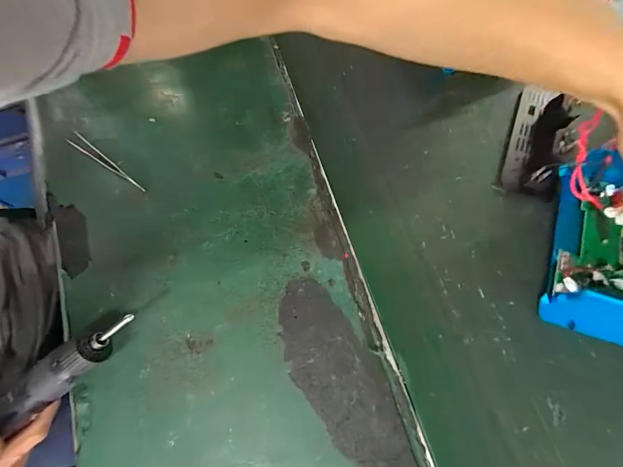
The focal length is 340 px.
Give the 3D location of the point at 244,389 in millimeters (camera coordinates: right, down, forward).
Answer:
(-59, 138, 299)

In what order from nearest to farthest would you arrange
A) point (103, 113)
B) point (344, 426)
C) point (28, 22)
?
point (28, 22), point (344, 426), point (103, 113)

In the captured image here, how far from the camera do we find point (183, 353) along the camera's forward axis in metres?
0.309

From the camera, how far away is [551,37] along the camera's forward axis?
19.5 centimetres

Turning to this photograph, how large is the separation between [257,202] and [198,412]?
20.1cm

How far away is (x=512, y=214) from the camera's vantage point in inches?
13.89

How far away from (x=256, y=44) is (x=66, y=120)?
23.5 centimetres

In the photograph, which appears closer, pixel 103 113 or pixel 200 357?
pixel 200 357

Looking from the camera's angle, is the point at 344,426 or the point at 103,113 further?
the point at 103,113

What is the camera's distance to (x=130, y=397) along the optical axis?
0.989ft

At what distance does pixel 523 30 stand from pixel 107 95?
1.329 ft

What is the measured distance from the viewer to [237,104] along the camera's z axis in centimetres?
38.3

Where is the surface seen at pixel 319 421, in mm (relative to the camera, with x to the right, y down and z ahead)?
(7, 160, 288)

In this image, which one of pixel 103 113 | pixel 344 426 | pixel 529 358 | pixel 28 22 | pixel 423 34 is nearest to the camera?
pixel 28 22

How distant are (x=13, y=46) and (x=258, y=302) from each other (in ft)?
0.793

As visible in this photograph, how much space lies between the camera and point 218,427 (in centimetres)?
29.0

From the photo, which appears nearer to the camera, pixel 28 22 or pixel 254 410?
pixel 28 22

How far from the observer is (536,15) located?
0.186m

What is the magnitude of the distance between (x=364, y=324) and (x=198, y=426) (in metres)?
0.169

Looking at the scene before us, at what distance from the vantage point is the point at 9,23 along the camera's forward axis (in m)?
0.122

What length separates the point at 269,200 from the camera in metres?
0.353

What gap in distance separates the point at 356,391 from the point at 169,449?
165 millimetres

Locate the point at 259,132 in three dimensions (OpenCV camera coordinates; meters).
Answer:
(-0.058, -0.112, 0.375)
